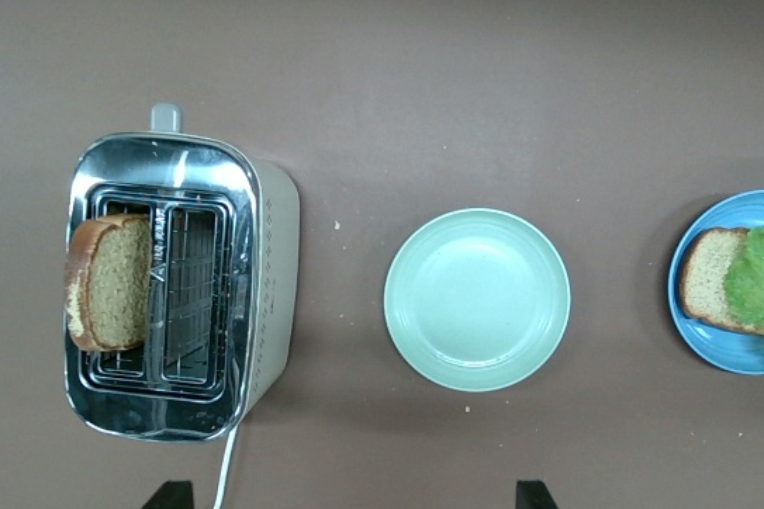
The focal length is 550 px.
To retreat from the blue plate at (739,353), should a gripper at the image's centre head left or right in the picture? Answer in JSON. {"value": "left"}
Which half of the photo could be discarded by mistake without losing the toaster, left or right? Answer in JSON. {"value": "right"}
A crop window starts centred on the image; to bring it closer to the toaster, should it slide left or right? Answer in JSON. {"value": "left"}
